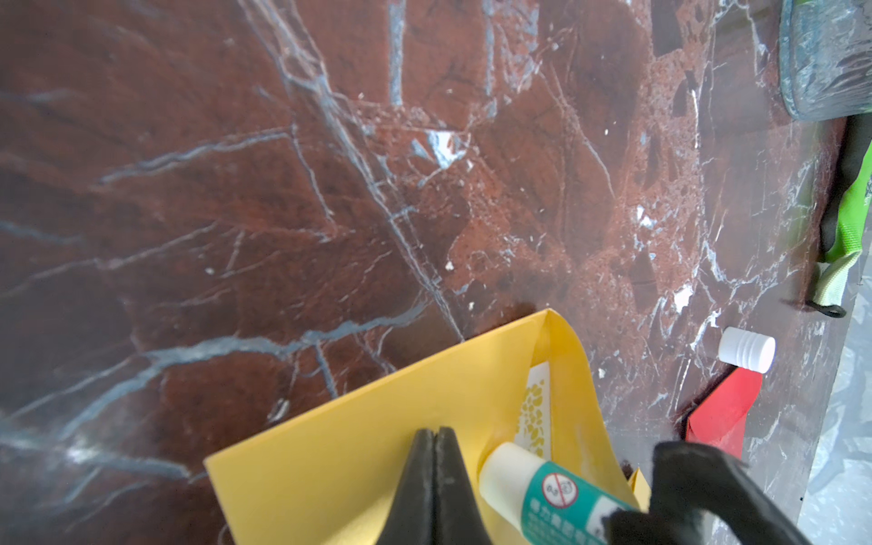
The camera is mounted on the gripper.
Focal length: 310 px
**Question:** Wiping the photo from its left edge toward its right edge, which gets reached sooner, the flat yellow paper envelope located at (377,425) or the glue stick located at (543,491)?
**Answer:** the flat yellow paper envelope

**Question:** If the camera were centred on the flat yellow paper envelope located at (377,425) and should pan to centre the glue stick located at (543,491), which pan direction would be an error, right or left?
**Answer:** left

